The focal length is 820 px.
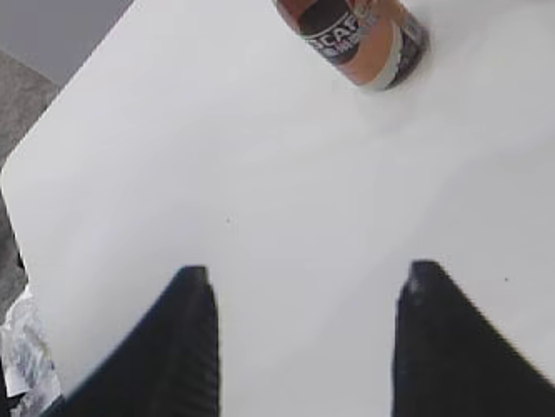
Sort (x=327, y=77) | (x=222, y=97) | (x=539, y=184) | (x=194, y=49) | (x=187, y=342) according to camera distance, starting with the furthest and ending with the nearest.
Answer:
(x=194, y=49), (x=222, y=97), (x=327, y=77), (x=539, y=184), (x=187, y=342)

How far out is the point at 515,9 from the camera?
1.520ft

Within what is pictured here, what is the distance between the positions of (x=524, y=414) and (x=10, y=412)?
604 millimetres

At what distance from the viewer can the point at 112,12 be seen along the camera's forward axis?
1.336 m

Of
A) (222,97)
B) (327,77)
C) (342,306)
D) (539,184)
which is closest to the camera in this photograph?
(539,184)

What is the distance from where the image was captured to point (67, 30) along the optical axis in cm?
133.1

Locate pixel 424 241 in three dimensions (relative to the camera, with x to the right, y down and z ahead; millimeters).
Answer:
(78, 17, 438)

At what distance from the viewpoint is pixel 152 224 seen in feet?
2.038

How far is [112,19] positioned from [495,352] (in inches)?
52.21

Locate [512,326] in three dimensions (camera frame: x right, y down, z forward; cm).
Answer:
(10.8, 5.4, 38.3)

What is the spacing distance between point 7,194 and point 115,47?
180 millimetres

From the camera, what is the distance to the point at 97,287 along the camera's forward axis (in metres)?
0.634

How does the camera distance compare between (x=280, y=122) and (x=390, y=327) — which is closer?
(x=390, y=327)

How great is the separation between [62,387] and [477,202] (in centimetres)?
34.0

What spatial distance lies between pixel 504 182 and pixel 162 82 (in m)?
0.375

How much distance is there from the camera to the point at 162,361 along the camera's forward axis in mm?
92

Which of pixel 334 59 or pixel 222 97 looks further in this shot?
pixel 222 97

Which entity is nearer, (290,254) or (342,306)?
(342,306)

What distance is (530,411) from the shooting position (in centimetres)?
8.1

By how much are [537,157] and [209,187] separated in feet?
0.843

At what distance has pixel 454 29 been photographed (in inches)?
19.30

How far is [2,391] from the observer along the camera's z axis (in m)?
0.637

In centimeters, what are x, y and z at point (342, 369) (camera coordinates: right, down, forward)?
(3.4, 8.3, 44.0)
